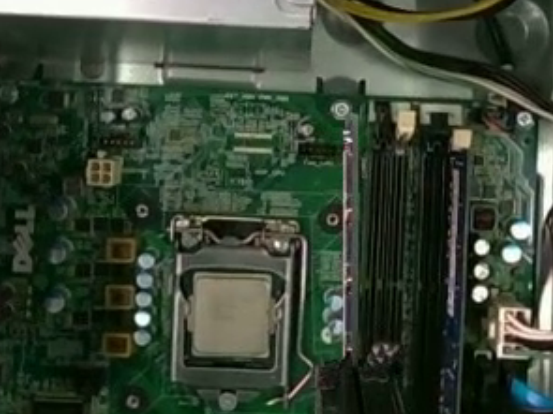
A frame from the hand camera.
I'm curious how wide the CPU socket is. In inches, please. Roughly is fine. Digits only.
Answer:
2
Give the depth of the CPU socket relative to the camera. In inches, please. Roughly is fine. Digits only.
Answer:
11
